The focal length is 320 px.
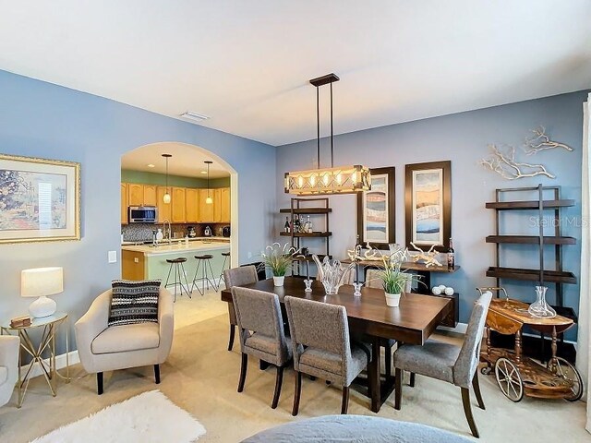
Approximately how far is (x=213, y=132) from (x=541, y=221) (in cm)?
422

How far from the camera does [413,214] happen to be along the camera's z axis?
4.39 meters

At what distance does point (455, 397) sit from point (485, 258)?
192 cm

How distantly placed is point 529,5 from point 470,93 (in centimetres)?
149

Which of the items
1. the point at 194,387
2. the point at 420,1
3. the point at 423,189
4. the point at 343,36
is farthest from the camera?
the point at 423,189

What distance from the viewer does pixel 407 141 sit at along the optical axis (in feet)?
14.6

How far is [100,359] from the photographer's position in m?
2.67

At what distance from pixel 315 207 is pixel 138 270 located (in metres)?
3.51

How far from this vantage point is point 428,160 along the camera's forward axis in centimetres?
431

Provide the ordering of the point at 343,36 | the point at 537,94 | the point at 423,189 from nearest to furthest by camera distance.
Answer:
the point at 343,36, the point at 537,94, the point at 423,189

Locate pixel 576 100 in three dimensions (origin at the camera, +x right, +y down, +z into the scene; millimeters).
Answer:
(3007, -1299, 3393)

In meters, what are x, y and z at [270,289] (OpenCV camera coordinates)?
(-0.26, 0.69, 3.24)

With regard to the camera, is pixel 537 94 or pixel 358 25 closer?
pixel 358 25

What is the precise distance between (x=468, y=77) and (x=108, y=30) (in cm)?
306

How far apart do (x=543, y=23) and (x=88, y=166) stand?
415cm

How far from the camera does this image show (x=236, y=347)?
3.72m

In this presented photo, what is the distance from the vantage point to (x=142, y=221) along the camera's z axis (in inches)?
295

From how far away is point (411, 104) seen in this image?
148 inches

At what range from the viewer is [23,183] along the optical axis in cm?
293

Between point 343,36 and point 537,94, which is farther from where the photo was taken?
point 537,94

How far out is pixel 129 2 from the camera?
1934mm

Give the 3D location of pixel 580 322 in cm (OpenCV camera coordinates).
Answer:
(247, 88, 275)

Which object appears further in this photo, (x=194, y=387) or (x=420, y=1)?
(x=194, y=387)
